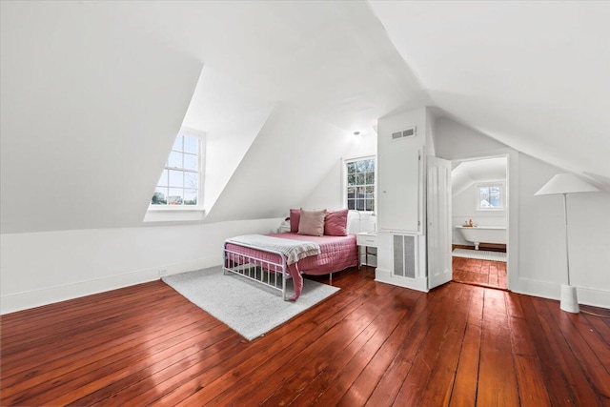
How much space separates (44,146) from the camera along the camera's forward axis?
212 cm

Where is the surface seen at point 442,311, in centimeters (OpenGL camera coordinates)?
(150, -117, -251)

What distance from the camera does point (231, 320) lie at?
229 cm

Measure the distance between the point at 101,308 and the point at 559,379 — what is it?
13.6ft

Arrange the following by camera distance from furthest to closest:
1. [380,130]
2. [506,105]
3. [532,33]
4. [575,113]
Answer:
[380,130], [506,105], [575,113], [532,33]

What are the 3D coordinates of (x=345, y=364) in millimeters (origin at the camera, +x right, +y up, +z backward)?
(293, -1167, -1675)

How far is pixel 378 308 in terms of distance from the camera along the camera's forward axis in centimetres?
258

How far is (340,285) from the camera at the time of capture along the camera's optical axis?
3326 mm

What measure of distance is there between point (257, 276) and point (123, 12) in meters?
3.36

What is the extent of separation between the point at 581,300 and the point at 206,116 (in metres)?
5.34

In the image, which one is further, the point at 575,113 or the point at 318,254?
the point at 318,254

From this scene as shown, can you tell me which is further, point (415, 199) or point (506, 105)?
point (415, 199)

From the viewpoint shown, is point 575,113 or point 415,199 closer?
point 575,113

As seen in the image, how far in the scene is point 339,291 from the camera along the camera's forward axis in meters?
3.09

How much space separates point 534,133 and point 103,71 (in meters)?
3.71

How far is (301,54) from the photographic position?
208 cm

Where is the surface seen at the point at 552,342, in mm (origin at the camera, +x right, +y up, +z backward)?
(2059, -1159, -1925)

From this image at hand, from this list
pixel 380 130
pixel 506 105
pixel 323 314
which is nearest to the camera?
pixel 506 105

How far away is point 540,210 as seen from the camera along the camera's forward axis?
2.91m

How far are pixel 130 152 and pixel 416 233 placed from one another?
367cm

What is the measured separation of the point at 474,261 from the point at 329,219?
3100 mm

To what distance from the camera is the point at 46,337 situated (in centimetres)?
205

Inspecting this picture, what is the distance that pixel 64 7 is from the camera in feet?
5.02
